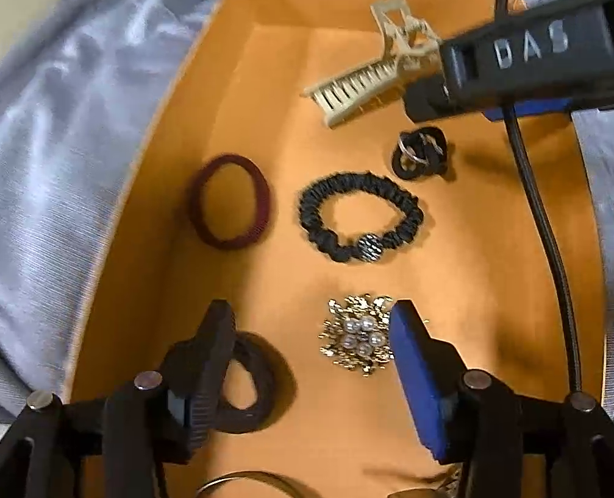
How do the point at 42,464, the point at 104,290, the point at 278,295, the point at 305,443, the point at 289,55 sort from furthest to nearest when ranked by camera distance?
the point at 289,55 > the point at 278,295 > the point at 305,443 > the point at 104,290 > the point at 42,464

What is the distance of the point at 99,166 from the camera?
0.206 metres

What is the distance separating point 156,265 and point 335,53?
187 mm

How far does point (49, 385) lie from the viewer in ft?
0.553

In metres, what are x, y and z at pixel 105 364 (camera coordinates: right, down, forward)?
(-0.082, 0.049, 0.133)

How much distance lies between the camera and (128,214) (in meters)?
0.142

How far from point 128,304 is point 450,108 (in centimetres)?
15.8

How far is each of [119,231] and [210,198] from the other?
0.069m

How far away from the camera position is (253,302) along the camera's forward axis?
178 millimetres

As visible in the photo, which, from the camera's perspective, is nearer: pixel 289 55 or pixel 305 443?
pixel 305 443

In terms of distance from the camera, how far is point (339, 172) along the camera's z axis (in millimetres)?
193

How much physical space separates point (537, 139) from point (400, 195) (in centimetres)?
8.8

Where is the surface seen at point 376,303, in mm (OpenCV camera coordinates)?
(32, 26, 172)

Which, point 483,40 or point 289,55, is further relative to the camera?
point 289,55

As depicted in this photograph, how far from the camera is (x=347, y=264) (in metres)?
0.181

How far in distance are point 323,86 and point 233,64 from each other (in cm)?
6.6

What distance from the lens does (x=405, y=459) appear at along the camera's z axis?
0.148 meters

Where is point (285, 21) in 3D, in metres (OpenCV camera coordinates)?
(-0.016, -0.172, 0.246)

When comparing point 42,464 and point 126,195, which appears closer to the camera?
point 42,464

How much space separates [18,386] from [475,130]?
0.322 metres

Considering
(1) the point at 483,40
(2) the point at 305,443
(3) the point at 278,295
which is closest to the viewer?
(1) the point at 483,40

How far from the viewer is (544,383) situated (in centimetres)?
14.7

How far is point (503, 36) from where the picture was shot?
69 millimetres
